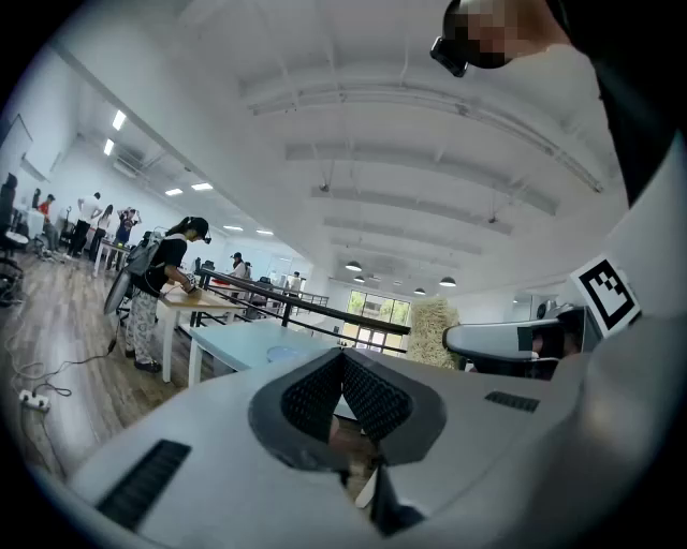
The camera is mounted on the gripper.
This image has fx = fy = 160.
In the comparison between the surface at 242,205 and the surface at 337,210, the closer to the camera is the surface at 242,205.
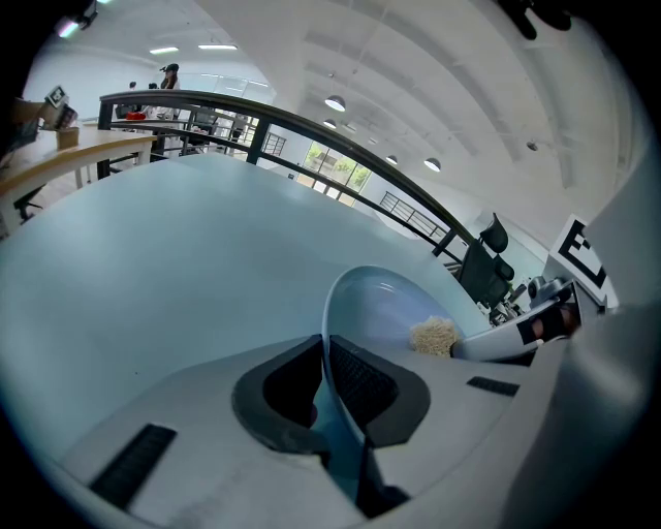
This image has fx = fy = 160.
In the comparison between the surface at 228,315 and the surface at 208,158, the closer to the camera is the surface at 228,315.
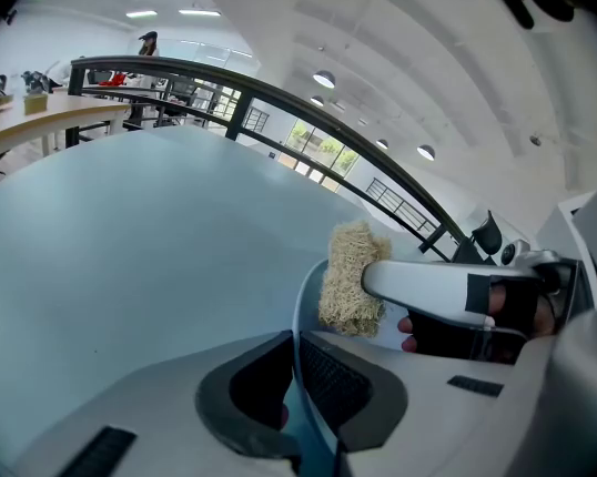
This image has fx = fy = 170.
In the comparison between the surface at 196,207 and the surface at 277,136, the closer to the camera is the surface at 196,207.
